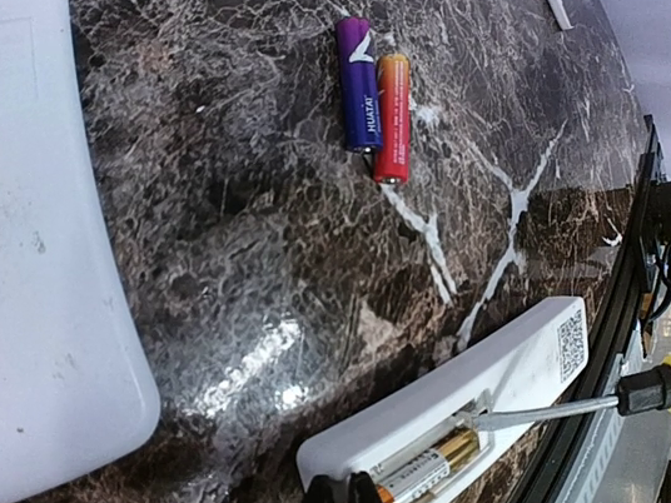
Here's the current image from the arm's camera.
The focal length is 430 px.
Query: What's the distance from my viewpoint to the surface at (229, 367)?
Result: 0.096 m
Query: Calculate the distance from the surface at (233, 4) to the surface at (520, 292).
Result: 0.159 m
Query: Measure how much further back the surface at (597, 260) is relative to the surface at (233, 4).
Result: 0.147 m
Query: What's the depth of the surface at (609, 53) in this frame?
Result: 0.356 m
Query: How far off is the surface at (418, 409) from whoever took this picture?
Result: 0.108 m
